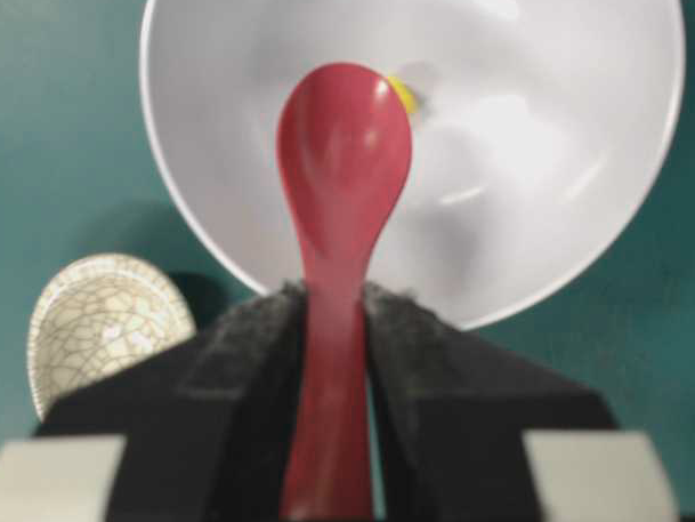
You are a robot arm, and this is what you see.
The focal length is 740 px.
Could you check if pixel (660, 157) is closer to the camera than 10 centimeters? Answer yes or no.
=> No.
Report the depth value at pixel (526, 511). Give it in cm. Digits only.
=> 7.2
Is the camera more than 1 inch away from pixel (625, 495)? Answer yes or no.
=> Yes.
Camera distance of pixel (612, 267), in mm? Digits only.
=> 280
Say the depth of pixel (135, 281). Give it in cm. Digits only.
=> 26.5
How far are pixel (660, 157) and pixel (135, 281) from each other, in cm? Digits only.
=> 17.7
